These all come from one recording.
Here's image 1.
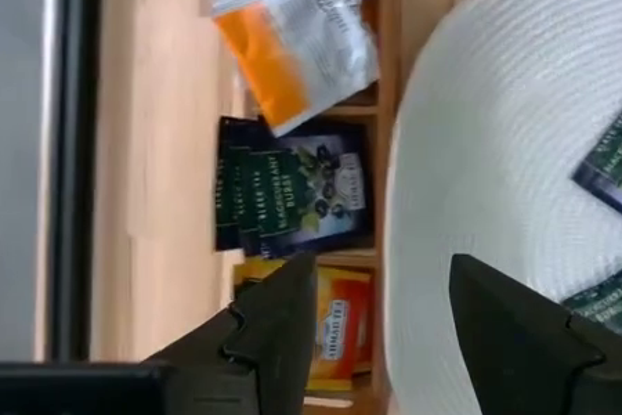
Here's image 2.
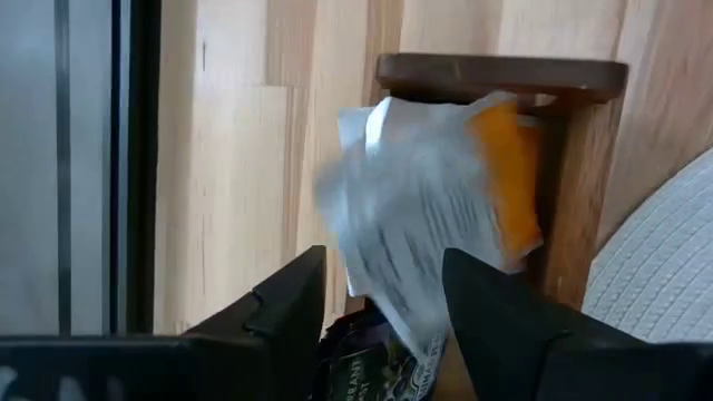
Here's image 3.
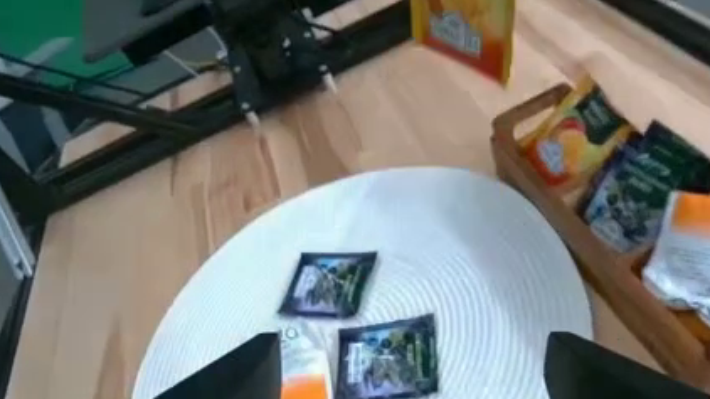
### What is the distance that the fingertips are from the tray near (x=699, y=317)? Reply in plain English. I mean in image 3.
The separation between the fingertips and the tray near (x=699, y=317) measures 253 millimeters.

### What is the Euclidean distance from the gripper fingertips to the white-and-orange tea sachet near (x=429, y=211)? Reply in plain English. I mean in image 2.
Straight-line range from the fingertips to the white-and-orange tea sachet near (x=429, y=211): 20 millimeters.

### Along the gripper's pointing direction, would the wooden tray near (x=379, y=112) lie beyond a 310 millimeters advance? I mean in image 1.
No.

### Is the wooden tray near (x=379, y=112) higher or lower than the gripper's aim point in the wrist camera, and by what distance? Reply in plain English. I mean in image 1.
The TCP, moving up or down in the tool frame to center on the wooden tray near (x=379, y=112), needs to go 19 millimeters up.

